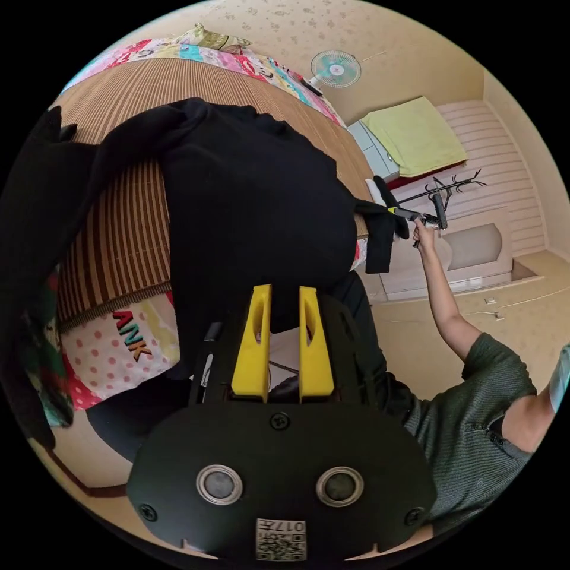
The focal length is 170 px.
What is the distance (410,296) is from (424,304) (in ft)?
3.270

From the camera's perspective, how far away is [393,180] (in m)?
1.570

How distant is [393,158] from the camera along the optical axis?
1301 millimetres

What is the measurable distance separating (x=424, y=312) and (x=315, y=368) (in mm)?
1592

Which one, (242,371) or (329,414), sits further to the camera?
(242,371)

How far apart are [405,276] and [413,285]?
0.596 feet

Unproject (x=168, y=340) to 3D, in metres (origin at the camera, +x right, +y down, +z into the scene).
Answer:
(-0.148, 0.061, 0.174)

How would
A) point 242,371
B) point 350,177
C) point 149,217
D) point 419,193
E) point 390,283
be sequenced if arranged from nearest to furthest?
point 242,371 → point 149,217 → point 350,177 → point 419,193 → point 390,283

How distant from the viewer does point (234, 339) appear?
0.082 m

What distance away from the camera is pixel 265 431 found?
4.3 centimetres

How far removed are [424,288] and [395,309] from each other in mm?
1008

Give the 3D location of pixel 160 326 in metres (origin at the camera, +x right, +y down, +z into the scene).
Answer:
(-0.155, 0.043, 0.170)

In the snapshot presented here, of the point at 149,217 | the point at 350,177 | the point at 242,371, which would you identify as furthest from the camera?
the point at 350,177

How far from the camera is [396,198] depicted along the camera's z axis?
5.923 ft

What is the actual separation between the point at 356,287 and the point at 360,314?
10.2cm

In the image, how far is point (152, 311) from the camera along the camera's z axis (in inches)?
6.50

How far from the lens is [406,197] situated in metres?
1.705

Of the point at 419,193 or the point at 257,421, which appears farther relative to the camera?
the point at 419,193

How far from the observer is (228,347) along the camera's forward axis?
7.8 cm

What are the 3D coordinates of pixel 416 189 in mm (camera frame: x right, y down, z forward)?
(1685, -1323, 1561)

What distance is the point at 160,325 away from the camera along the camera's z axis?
0.556 ft

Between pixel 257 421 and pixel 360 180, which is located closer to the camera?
pixel 257 421

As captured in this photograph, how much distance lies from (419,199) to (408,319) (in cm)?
163.6
